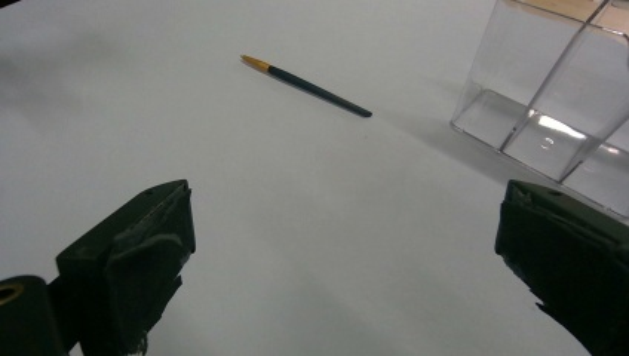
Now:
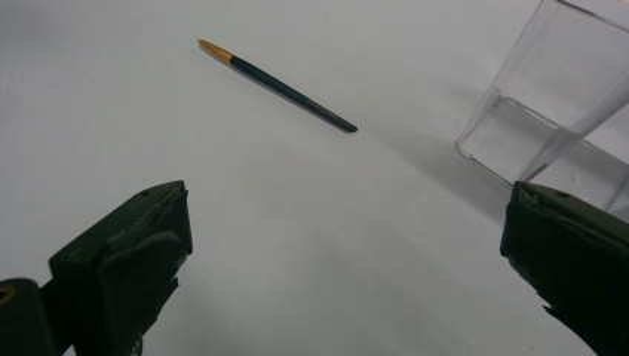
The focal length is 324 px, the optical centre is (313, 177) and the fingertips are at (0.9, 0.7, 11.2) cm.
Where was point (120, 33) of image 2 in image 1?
[176, 52]
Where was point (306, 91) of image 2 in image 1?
[330, 89]
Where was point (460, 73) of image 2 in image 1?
[450, 74]
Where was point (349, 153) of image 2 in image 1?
[365, 133]
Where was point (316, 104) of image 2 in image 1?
[338, 97]
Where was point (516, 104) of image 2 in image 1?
[496, 94]
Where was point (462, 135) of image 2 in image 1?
[454, 116]
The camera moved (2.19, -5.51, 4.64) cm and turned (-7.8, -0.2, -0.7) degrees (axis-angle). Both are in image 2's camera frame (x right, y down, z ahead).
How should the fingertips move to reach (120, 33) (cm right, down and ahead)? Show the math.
Same point in image 1: (176, 52)
Lens distortion: small
Without the rotation = (176, 52) rotated by (7.8, 0.2, 0.7) degrees = (170, -3)
Disparity in x = 170 − 120 = 50 px
Pixels from centre = 170 − 313 = -143 px
Depth = (focal length × move right − pixels from centre × move ahead) / disparity = (324 × 2.19 − (-143) × 4.64) / 50 = (709.56 − (-663.52)) / 50 = 1373.08 / 50 = 27.5 cm
Right of the camera ≈ -16.6 cm
Down from the camera ≈ -12.4 cm
From the fingertips = (right, down, depth) − fingertips = (-16.6, -12.4, 27.5) − (0.9, 0.7, 11.2) = (-17.5, -13.1, 16.3) cm
Between the fingers? no
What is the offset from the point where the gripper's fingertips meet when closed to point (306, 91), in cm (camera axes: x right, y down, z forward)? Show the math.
Same point in image 1: (330, 89)
Lens distortion: small
Without the rotation = (330, 89) rotated by (7.8, 0.2, 0.7) degrees = (333, 40)
Disparity in y = 40 − 91 = -51 px
Pixels from centre = 40 − 177 = -137 px
Depth = (focal length × move down − pixels from centre × move ahead) / disparity = (324 × (-5.51) − (-137) × 4.64) / (-51) = (-1785.24 − (-635.68)) / (-51) = -1149.56 / (-51) = 22.5 cm
Right of the camera = (x − centre x) × depth / focal length = (306 − 313) × 22.5 / 324 = -0.5 cm
Down from the camera = (y − centre y) × depth / focal length = (91 − 177) × 22.5 / 324 = -6.0 cm
From the fingertips = (right, down, depth) − fingertips = (-0.5, -6.0, 22.5) − (0.9, 0.7, 11.2) = (-1.4, -6.7, 11.3) cm
Between the fingers? no
